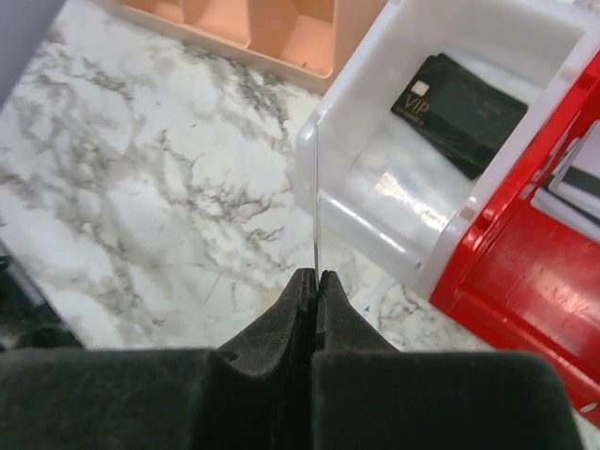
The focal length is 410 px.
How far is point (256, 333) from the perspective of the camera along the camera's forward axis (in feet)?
0.29

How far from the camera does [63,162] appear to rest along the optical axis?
473mm

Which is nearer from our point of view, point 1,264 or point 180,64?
point 180,64

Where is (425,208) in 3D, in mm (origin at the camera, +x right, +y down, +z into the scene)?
(93, -12, 295)

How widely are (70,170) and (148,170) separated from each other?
112 mm

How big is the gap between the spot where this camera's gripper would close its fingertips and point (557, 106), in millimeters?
159

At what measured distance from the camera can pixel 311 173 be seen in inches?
11.28

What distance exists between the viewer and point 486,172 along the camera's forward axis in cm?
20.9

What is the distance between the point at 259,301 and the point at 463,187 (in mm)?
187

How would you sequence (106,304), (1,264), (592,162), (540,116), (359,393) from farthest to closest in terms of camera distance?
(1,264) → (106,304) → (592,162) → (540,116) → (359,393)

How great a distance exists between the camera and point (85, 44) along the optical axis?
48.6 cm

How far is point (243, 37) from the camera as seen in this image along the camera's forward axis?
0.36 metres

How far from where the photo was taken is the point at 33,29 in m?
0.54

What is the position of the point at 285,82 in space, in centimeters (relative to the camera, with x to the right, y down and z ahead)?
(-1.2, -12.7, 36.5)

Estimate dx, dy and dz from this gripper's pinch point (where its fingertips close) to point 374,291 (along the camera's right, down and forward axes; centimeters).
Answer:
(4.9, 3.0, 15.6)

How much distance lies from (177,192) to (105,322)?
0.15 metres

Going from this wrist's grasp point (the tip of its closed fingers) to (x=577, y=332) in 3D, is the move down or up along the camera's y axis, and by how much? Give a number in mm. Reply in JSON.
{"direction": "down", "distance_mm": 49}

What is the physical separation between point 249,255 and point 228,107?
142mm

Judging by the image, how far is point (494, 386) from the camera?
0.097 feet

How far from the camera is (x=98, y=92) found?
46.6 cm

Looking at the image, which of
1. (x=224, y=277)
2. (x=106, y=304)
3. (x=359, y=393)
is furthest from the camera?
(x=106, y=304)

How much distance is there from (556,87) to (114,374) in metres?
0.24

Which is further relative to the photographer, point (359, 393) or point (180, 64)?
point (180, 64)

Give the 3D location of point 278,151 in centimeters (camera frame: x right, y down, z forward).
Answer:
(-1.7, -6.4, 35.8)

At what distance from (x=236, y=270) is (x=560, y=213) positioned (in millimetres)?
253

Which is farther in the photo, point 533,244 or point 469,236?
point 533,244

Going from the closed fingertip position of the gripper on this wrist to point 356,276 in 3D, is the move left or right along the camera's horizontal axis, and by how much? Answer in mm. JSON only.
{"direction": "right", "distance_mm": 37}
